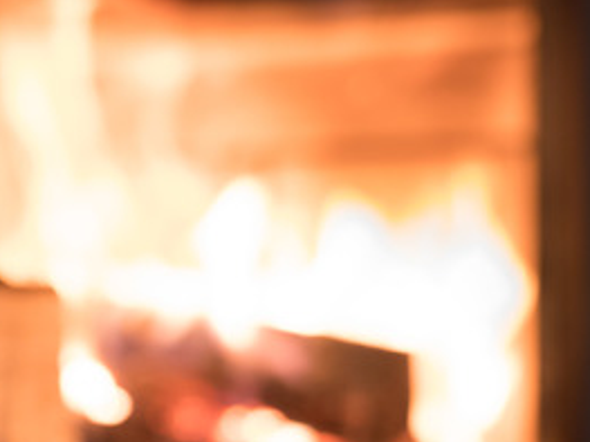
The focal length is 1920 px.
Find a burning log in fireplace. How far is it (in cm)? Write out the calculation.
Pixel: (245, 407)
Opposite edges: (66, 393), (407, 411)
Span in the image = sqrt((407 - 66)^2 + (411 - 393)^2) = 341 px
True span ≈ 18.5 cm
Distance = focal length * true span / span in the image = 1920 * 18.5 / 341 = 104.2 cm
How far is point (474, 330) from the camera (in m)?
1.053
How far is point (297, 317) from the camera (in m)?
1.047
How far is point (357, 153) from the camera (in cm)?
105.9
